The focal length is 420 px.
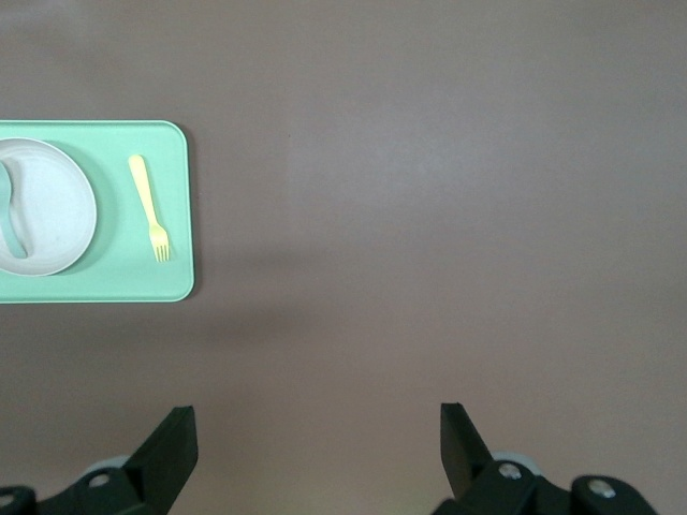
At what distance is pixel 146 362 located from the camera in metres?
0.648

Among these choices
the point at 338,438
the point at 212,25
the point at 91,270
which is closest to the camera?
the point at 212,25

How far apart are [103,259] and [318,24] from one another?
0.467 metres

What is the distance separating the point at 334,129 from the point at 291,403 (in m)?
0.431

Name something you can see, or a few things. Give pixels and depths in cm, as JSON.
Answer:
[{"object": "fork", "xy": [148, 206], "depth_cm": 60.9}, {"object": "plate", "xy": [54, 209], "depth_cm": 60.8}]

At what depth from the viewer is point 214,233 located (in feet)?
2.043

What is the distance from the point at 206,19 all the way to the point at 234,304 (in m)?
0.411

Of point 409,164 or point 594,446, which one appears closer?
point 409,164

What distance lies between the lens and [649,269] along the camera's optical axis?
646 mm

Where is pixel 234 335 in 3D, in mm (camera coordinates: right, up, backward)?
(-173, -118, -645)

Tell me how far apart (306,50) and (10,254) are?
532 mm

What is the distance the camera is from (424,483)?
0.689 meters

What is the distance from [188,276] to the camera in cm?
62.6

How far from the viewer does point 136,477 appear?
0.112 m

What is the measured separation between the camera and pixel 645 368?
669mm

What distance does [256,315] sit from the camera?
642 mm

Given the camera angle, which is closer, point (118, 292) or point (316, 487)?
point (118, 292)

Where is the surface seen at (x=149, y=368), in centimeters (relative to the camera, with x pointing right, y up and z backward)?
(-30.9, -17.2, -65.0)
